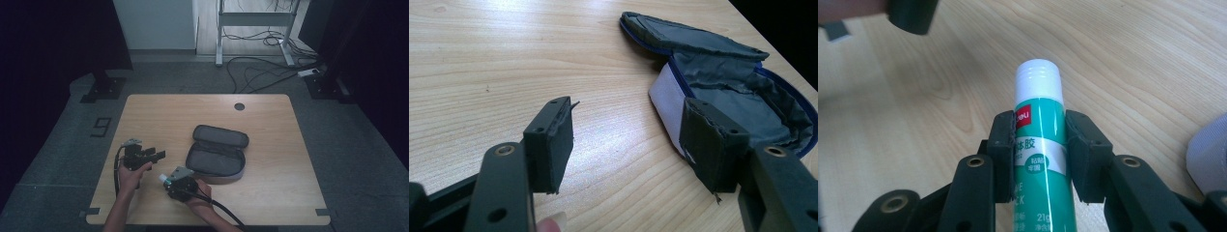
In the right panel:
Is it the case that pixel <1154, 13> is closer to the camera than the glue stick at <1040, 149>?
no
Could you tell me how far apart pixel <859, 10> and the glue stick at <1040, 149> really are in centimeters?
about 12.6 cm
Is pixel <977, 84> nearer to the camera than pixel <859, 10>, or the other way round?
pixel <859, 10>
If you stretched a string from pixel <915, 168> straight to pixel <847, 205>, how long would it be in centimeters?
about 4.2 cm
Compute the depth of pixel <916, 165> in camera coordinates. Measure in centimeters.
about 13.6 cm
